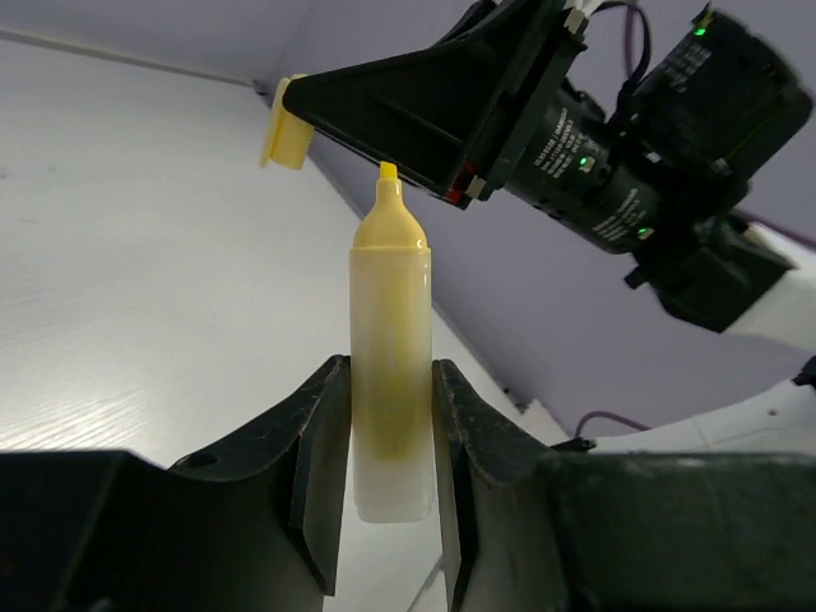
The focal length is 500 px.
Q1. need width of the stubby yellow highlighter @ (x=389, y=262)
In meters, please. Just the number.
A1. 0.023

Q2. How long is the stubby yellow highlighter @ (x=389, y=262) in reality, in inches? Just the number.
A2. 4.1

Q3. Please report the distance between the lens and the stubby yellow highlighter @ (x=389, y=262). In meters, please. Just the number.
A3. 0.135

